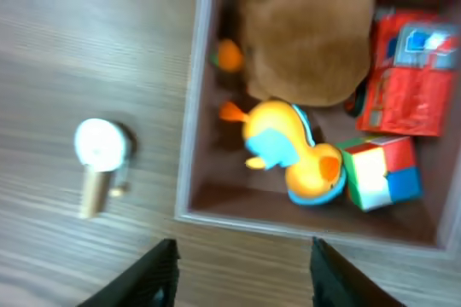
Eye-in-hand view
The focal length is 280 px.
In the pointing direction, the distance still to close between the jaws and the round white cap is 16.4 cm.
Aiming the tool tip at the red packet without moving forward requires 11.4 cm to the right and 3.6 cm up.
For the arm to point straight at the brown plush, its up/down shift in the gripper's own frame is 5.6 cm up.
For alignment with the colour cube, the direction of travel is right.
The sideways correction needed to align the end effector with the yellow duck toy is 3.9 cm to the right.
